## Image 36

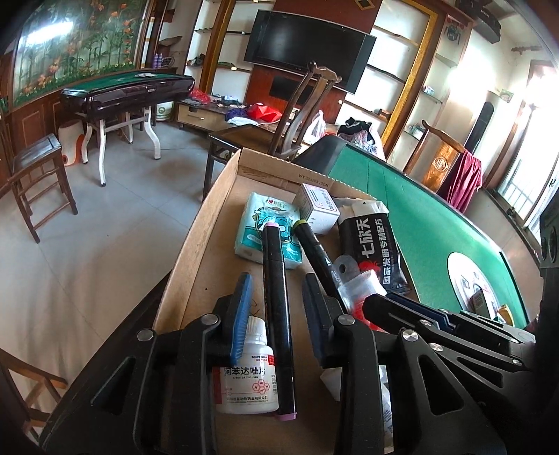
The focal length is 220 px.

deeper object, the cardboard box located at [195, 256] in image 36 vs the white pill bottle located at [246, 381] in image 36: the cardboard box
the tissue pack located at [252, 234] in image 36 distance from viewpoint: 175 millimetres
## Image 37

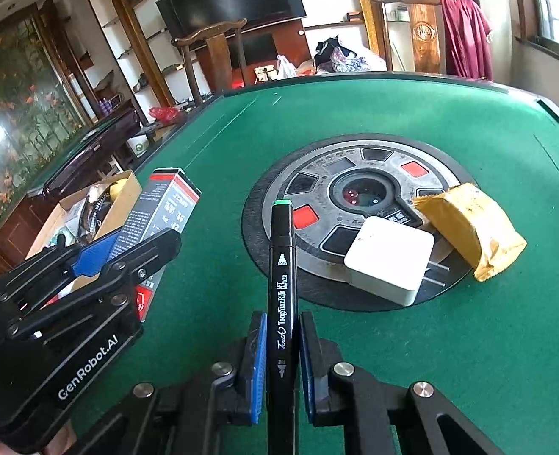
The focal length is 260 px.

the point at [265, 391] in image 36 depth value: 83 millimetres
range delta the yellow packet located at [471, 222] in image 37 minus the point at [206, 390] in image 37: 75 millimetres
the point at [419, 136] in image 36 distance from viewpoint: 1641 millimetres
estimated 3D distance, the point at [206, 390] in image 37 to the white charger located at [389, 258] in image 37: 126 millimetres
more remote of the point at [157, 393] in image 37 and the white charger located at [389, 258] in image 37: the white charger located at [389, 258] in image 37
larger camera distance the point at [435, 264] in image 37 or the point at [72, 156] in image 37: the point at [72, 156] in image 37
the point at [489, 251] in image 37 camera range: 128 millimetres
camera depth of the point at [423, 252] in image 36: 308 millimetres
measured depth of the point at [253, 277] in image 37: 198 millimetres
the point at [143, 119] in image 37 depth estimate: 2512 millimetres
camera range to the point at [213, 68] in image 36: 2022 millimetres
